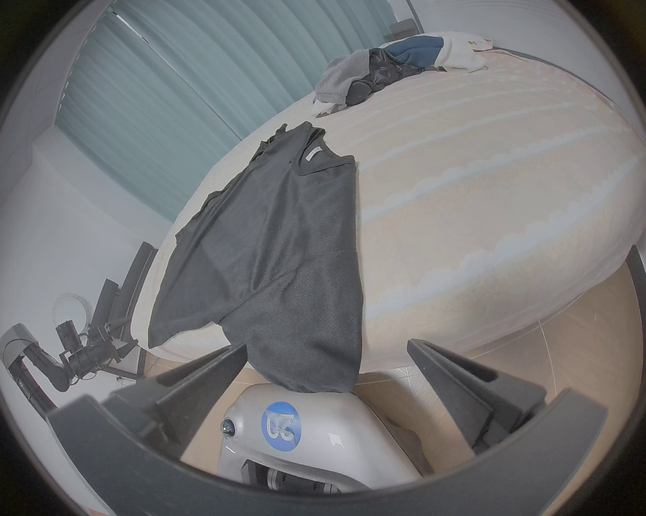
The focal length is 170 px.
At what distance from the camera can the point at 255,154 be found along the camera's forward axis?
1.431ft

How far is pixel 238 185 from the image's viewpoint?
0.366m

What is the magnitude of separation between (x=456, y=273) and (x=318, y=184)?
0.564 feet

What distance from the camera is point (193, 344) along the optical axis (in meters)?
0.220

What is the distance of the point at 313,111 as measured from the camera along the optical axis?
385 mm

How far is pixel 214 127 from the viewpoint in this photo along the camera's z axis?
119.4 cm

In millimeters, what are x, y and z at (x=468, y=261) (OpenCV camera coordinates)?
(94, 2, 92)

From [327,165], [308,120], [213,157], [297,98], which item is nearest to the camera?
[327,165]

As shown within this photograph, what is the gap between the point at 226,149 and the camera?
1.392 m

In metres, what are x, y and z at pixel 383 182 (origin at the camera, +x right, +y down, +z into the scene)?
(0.060, -0.076, 0.160)

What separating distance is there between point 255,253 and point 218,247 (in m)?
0.118

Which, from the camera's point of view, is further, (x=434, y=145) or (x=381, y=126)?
(x=381, y=126)

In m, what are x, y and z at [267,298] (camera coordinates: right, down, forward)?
(-0.052, 0.037, 0.155)

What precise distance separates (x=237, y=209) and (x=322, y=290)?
0.266 meters

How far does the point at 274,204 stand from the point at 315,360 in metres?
0.197

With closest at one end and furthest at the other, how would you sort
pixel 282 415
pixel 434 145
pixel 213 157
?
pixel 434 145 < pixel 282 415 < pixel 213 157

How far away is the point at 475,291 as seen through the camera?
0.291 feet

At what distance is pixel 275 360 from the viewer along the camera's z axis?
0.440 ft

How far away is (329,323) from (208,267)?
0.236 meters

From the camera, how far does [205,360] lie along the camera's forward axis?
62mm

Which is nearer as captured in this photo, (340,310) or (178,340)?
(340,310)

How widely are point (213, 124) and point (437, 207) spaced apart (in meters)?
1.912

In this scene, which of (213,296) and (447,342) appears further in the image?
(213,296)
